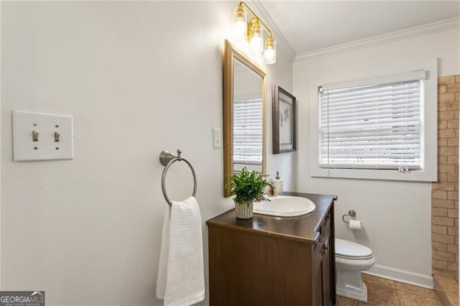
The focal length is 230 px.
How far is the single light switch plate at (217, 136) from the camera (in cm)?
129.9
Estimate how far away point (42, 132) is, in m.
0.590
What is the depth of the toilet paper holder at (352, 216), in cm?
240.6
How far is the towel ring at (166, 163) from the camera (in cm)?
95.4
